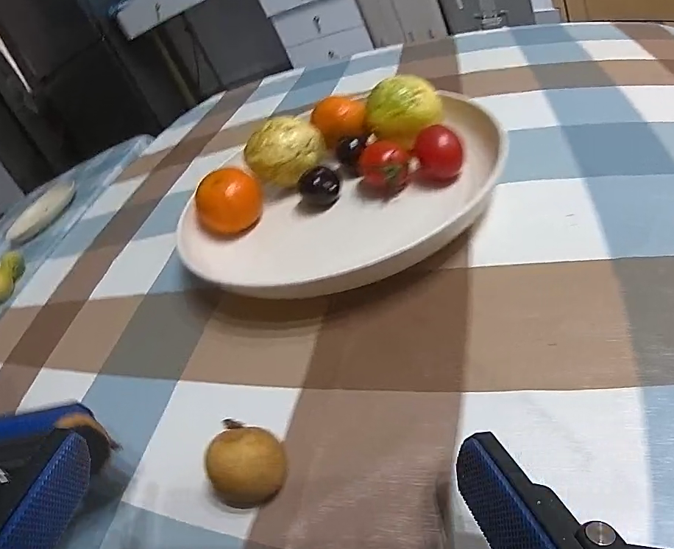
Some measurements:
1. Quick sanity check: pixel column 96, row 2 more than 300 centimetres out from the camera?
No
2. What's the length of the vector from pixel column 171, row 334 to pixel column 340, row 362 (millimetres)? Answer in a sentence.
The segment joining pixel column 171, row 334 and pixel column 340, row 362 has a length of 104 millimetres.
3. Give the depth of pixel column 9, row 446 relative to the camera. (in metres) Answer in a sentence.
From the lens, pixel column 9, row 446 is about 0.111 metres away.
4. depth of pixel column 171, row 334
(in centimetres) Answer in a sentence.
In camera coordinates, pixel column 171, row 334 has a depth of 23.2 centimetres.
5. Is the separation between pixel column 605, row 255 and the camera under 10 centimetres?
No
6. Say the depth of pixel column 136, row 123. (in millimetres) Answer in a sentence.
In camera coordinates, pixel column 136, row 123 has a depth of 1963 millimetres.
